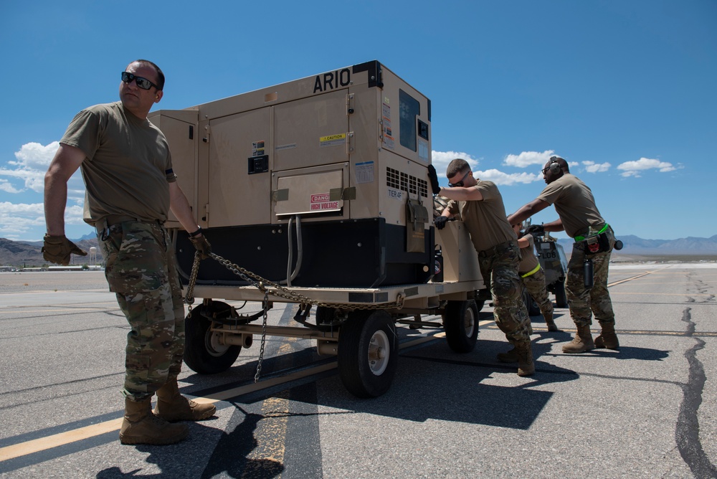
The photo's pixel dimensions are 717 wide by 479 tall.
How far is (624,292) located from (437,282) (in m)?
12.3

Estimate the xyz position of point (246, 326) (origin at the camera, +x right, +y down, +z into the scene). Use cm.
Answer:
(-101, 79, 445)

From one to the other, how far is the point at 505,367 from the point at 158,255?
3.58 m

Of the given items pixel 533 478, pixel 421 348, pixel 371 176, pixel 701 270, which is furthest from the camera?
pixel 701 270

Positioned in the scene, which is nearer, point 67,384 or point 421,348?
point 67,384

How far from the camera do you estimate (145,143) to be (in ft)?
10.1

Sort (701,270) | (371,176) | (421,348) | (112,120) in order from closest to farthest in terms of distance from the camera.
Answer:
(112,120) → (371,176) → (421,348) → (701,270)

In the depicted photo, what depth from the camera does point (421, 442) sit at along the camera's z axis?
2885 millimetres

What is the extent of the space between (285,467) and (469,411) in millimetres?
1495

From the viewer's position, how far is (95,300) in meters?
12.9

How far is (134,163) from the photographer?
2953mm

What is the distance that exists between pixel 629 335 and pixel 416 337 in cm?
291

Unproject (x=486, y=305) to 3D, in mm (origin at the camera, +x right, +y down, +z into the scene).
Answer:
(3118, 1598, 12016)

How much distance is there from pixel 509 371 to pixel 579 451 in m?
2.04

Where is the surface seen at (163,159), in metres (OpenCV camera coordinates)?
(-1.26, -0.52, 3.19)

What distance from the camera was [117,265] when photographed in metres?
2.80

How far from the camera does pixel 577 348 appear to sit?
223 inches

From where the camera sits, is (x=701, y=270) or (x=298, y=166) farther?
(x=701, y=270)

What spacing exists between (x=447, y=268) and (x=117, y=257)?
10.9ft

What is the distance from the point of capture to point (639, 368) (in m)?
4.80

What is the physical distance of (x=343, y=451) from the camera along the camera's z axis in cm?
276

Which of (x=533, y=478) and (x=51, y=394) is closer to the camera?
(x=533, y=478)

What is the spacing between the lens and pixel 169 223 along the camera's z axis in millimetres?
4473
